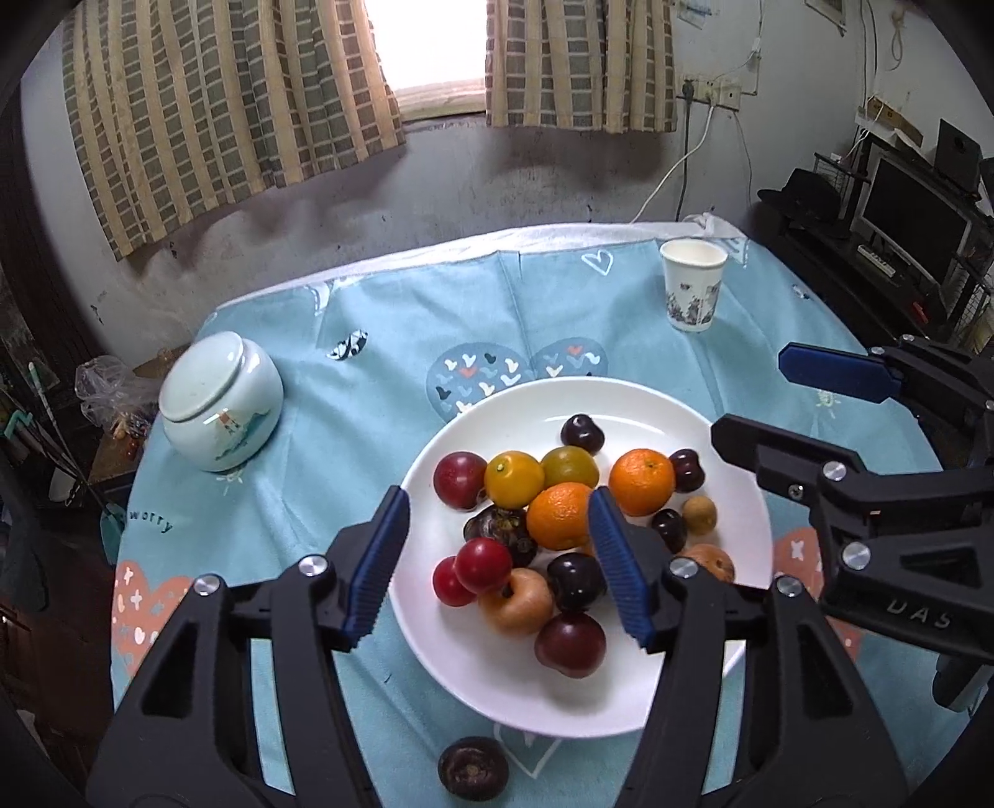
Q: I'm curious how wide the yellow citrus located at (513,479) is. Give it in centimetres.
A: 3.6 cm.
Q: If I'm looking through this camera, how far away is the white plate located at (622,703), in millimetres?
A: 157 mm.
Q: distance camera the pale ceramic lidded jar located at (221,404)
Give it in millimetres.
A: 261 mm.
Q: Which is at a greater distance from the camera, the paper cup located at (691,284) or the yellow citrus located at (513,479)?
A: The paper cup.
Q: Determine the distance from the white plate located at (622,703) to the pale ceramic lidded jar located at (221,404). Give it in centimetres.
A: 36.2 cm.
